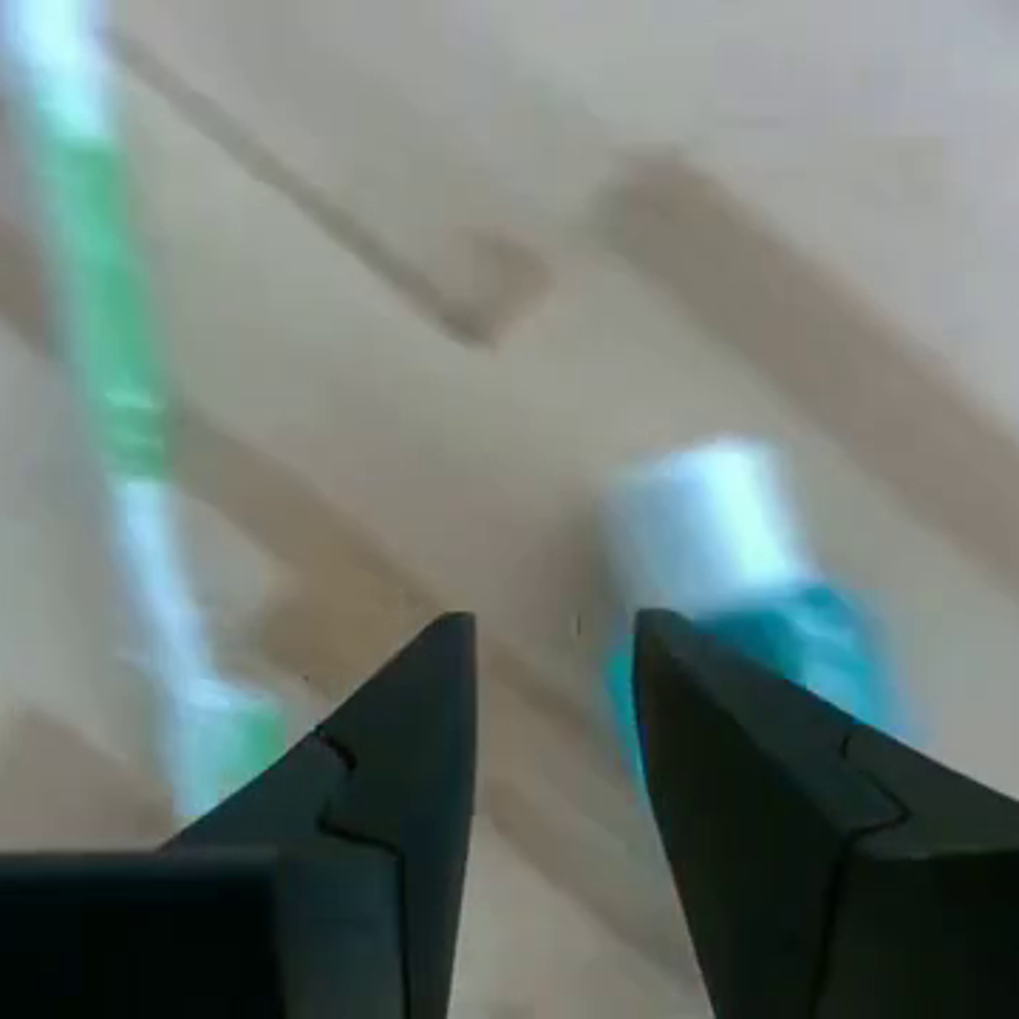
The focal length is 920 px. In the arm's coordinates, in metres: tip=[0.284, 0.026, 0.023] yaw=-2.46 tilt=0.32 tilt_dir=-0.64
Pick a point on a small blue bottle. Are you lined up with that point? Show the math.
Small blue bottle: at (711, 561)
Spot straight below the gripper: (568, 611)
Error right in the image ≈ 0.020 m
Error up in the image ≈ 0.009 m
Image right, in the arm's axes = (cos(yaw), sin(yaw)) = (cos(-2.46), sin(-2.46)) = (-0.777, -0.630)
Image up, in the arm's axes = (-sin(yaw), cos(yaw)) = (0.630, -0.777)
Move = error right × image right + error up × image up = 0.020 × (-0.777, -0.630) + 0.009 × (0.630, -0.777) = (-0.010, -0.020) m
New position = tip + move = (0.284, 0.026) + (-0.010, -0.020) = (0.274, 0.006) m
Distance to move = √((-0.010)² + (-0.020)²) = 0.022 m
Lined up (within 0.02 m)? 0.022 ≥ 0.02, so no
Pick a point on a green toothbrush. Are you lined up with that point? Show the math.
Green toothbrush: at (222, 734)
Spot straight below the gripper: (568, 611)
Error right in the image ≈ -0.055 m
Error up in the image ≈ -0.020 m
Image right, in the arm's axes = (cos(yaw), sin(yaw)) = (cos(-2.46), sin(-2.46)) = (-0.777, -0.630)
Image up, in the arm's axes = (-sin(yaw), cos(yaw)) = (0.630, -0.777)
Move = error right × image right + error up × image up = -0.055 × (-0.777, -0.630) + (-0.020) × (0.630, -0.777) = (0.030, 0.050) m
New position = tip + move = (0.284, 0.026) + (0.030, 0.050) = (0.314, 0.076) m
Distance to move = √(0.030² + 0.050²) = 0.058 m
Lined up (within 0.02 m)? 0.058 ≥ 0.02, so no
